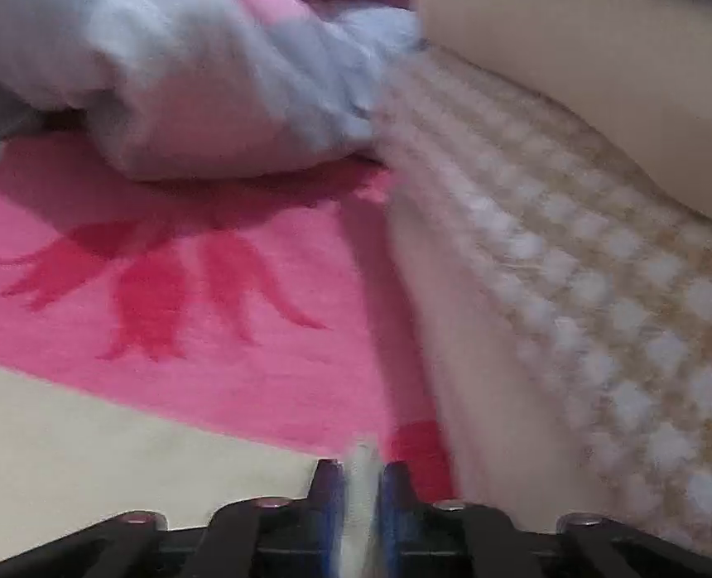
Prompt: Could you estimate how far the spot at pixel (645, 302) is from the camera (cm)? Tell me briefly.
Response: Close to 11.3 centimeters.

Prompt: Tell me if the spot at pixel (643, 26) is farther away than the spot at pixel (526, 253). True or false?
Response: false

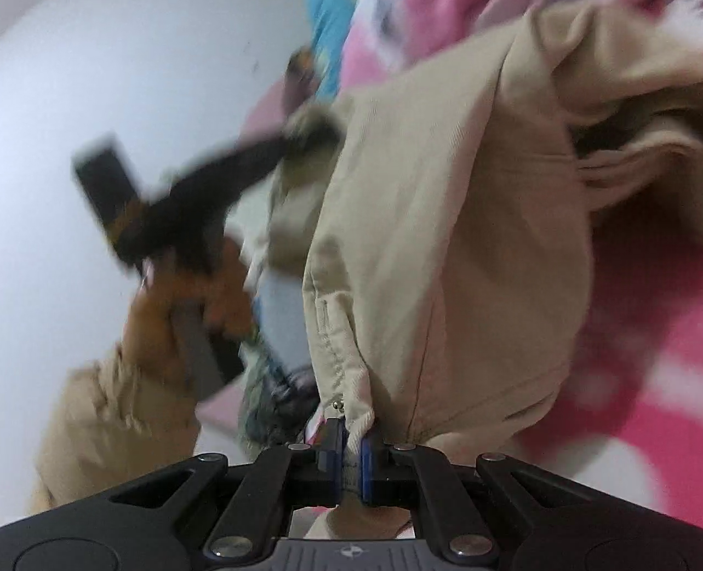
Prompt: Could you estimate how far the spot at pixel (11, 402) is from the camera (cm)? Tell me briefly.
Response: Close to 100.4 centimeters.

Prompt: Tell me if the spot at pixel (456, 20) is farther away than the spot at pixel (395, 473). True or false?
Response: true

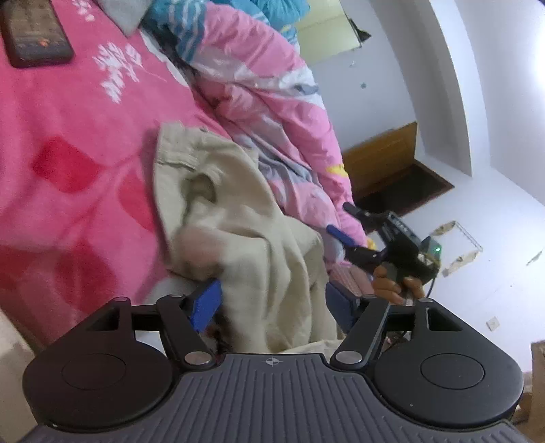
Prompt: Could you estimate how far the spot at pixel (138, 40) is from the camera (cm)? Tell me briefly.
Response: Close to 30.4 centimeters.

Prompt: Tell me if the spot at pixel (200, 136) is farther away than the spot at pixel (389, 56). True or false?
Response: false

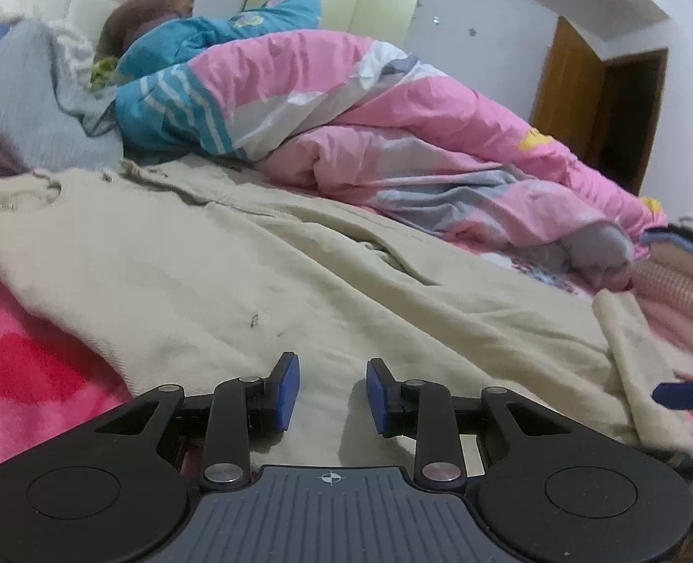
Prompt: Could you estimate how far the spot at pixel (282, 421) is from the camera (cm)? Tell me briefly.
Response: Close to 10.4 centimeters.

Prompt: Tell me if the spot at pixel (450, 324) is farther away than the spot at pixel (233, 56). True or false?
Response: false

